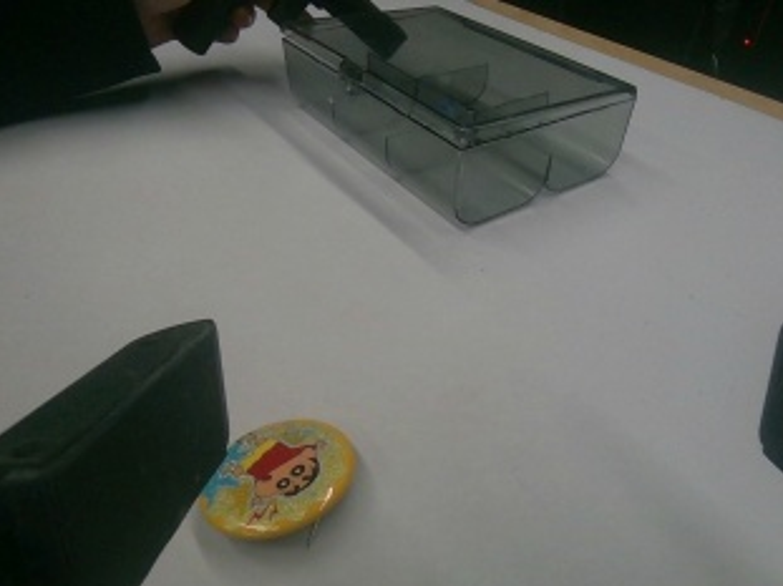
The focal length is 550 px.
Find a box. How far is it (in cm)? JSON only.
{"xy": [489, 121], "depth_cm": 23.8}
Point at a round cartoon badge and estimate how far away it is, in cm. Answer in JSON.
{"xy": [278, 484], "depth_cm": 14.9}
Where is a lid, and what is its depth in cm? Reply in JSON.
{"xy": [479, 84], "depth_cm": 37.5}
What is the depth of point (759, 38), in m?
1.773
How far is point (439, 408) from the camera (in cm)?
18.5
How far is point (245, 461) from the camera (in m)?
0.157
